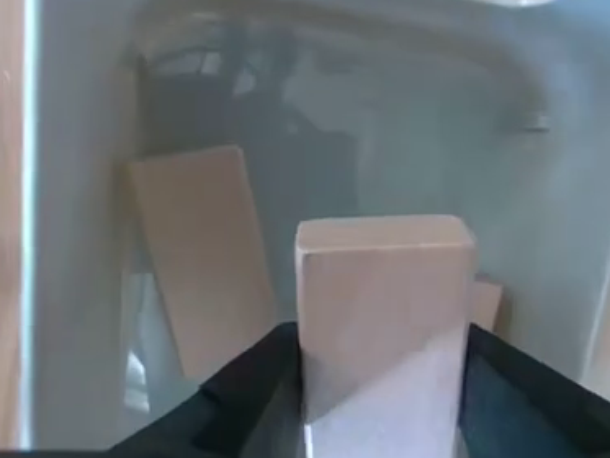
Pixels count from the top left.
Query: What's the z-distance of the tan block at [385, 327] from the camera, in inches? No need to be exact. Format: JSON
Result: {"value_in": 4}
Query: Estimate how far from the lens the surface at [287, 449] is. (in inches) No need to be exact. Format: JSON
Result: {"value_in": 3}
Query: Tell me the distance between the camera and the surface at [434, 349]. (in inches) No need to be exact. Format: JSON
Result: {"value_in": 4}
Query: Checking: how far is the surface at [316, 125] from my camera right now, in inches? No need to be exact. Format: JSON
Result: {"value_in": 7}
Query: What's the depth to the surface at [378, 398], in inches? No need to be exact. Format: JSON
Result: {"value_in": 4}
